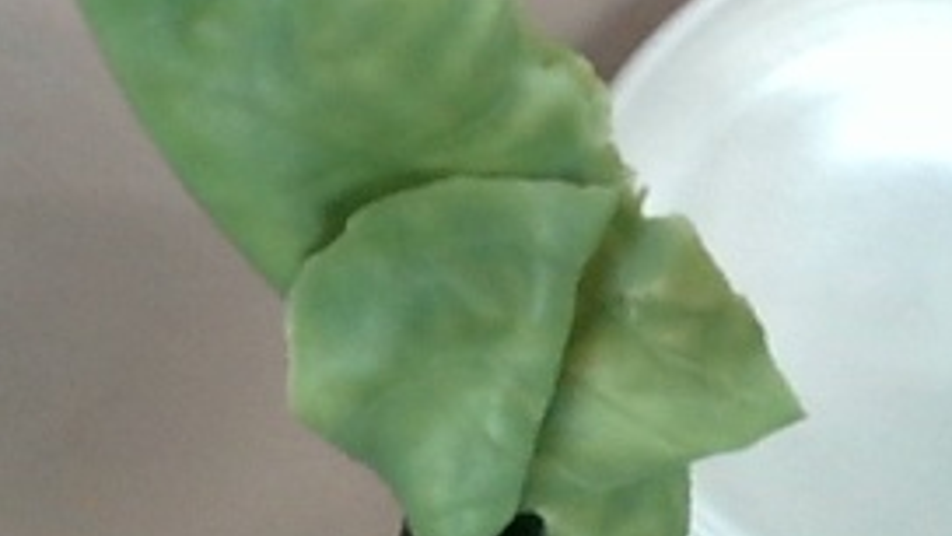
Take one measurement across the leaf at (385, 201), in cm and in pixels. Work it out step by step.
Real size ≈ 3.8 cm
Endpoints: (267, 280), (588, 68)
Size in the image = √((588 − 267)² + (280 − 68)²) = 385 px
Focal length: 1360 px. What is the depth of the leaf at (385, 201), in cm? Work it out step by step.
Depth = focal length × real size ÷ size in the image = 1360 × 3.8 ÷ 385 = 13.4 cm
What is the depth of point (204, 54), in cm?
12.2
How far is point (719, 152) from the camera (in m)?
0.325
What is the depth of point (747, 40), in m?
0.319
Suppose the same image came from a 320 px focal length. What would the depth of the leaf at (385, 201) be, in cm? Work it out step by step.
Depth = focal length × real size ÷ size in the image = 320 × 3.8 ÷ 385 = 3.2 cm
